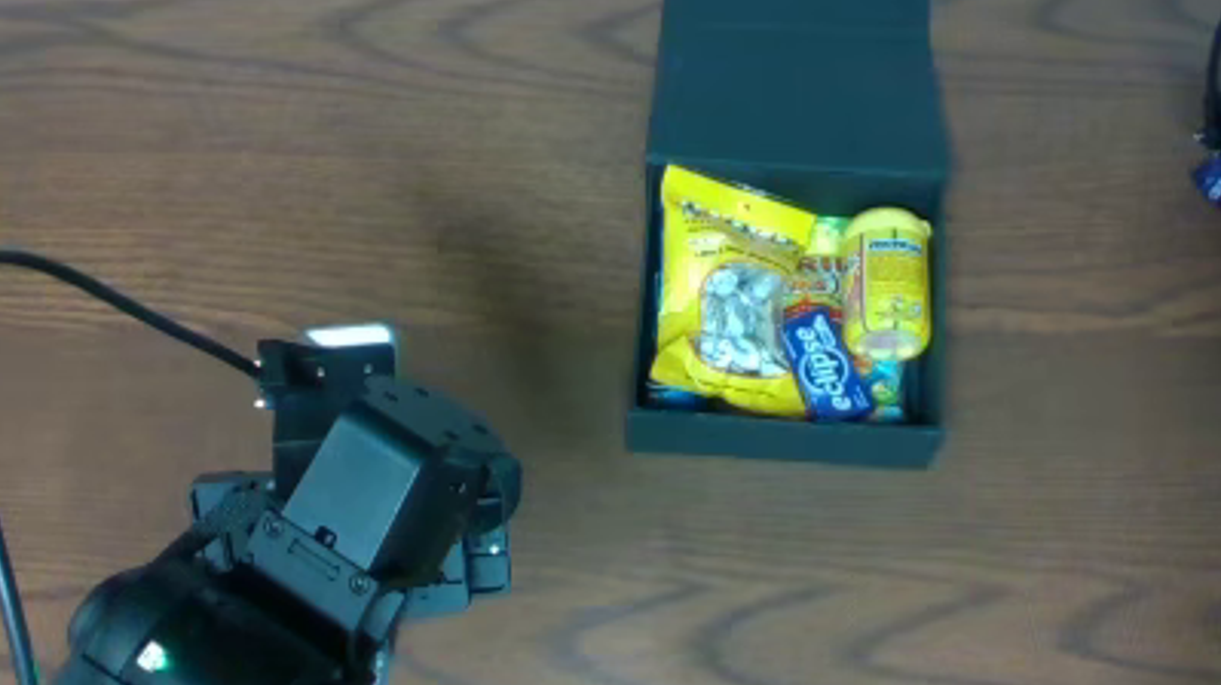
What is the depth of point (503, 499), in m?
0.633
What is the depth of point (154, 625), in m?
0.441
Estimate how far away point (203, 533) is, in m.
0.624
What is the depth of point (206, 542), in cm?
62.5
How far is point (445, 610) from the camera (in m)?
0.619
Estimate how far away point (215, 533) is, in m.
0.624
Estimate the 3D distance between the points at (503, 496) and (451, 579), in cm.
4.5
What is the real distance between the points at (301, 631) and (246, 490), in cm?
13.2
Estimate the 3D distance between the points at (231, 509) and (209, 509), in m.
0.026
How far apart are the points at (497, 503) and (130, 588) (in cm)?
20.9
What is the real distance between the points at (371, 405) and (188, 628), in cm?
9.6
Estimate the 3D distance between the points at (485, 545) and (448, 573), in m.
0.026
